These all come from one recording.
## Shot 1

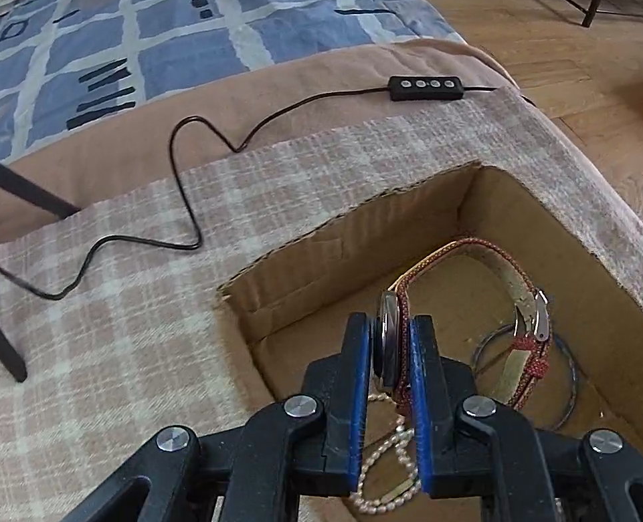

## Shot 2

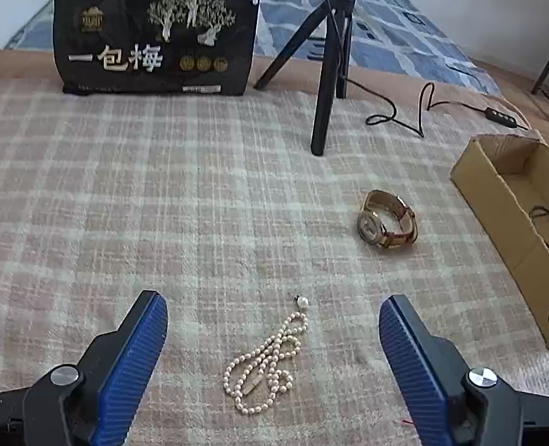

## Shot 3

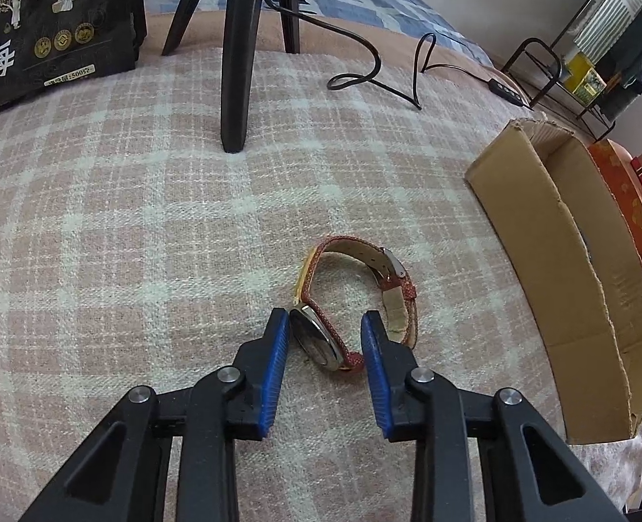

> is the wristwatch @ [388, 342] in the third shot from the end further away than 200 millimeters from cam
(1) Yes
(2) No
(2)
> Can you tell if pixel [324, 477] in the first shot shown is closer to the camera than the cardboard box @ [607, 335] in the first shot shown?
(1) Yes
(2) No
(1)
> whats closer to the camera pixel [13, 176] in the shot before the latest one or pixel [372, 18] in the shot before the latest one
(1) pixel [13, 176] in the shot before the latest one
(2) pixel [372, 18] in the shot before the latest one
(1)
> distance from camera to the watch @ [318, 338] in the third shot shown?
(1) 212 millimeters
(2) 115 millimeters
(2)
